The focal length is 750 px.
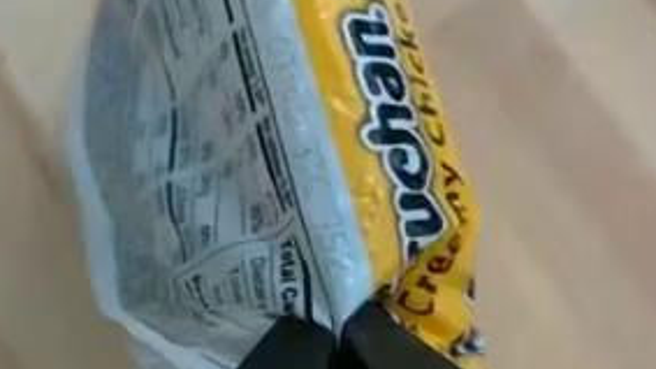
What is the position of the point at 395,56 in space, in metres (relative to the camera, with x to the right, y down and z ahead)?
(0.010, -0.019, 0.116)

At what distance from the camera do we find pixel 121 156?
0.149 m

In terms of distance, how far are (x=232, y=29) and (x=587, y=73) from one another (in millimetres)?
142

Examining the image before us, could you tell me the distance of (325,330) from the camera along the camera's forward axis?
0.096 metres

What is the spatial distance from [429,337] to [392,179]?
0.079 feet

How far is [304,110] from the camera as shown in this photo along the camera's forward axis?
0.109 m

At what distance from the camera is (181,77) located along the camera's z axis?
5.13 inches

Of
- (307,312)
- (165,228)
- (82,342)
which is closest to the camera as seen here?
(307,312)

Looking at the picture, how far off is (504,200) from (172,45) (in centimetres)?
12.1

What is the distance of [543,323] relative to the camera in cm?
21.8

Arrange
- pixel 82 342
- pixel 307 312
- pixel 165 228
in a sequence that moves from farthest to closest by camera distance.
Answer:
pixel 82 342
pixel 165 228
pixel 307 312

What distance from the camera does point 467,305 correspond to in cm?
11.8

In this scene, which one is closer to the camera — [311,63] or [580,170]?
[311,63]

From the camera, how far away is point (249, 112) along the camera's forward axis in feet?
0.378

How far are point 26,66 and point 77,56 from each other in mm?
15

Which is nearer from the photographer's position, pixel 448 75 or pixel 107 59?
pixel 107 59

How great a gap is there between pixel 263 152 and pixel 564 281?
135mm

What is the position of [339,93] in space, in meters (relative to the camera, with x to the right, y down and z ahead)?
(0.001, -0.013, 0.110)

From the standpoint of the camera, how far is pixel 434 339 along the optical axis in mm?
113

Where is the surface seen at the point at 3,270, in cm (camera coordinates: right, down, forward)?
(-9.2, 2.4, 20.7)

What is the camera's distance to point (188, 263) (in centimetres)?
12.9

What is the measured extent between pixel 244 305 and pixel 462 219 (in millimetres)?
36

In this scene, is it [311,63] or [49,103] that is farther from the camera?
[49,103]
